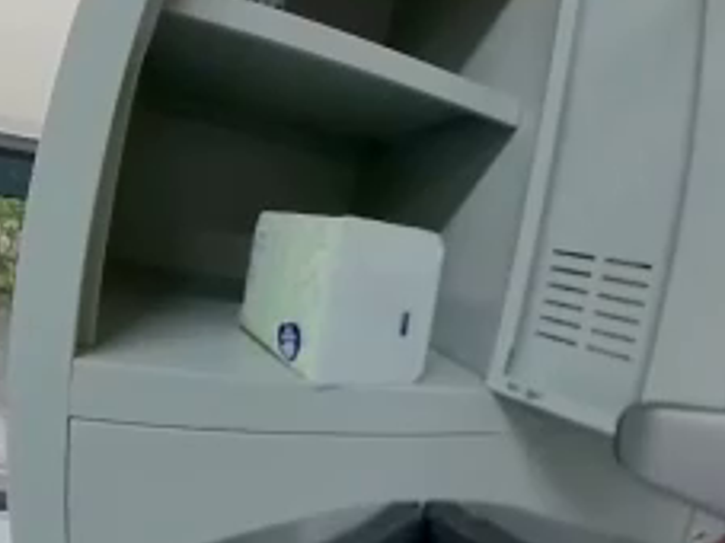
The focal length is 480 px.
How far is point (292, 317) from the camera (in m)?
0.266
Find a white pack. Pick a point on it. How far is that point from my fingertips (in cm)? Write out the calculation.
Where the fingertips would meet: at (441, 488), depth ≈ 11.0 cm
White pack: at (343, 295), depth ≈ 25.0 cm
Forward = object depth − fingertip depth = 25.0 − 11.0 = 14.0 cm
Right of the fingertips ≈ -4.2 cm
Down from the fingertips ≈ -3.8 cm
Distance = √(forward² + right² + down²) = √(14.0² + (-4.2)² + (-3.8)²) = 15.1 cm
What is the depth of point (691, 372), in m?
0.226
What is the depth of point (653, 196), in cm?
25.8
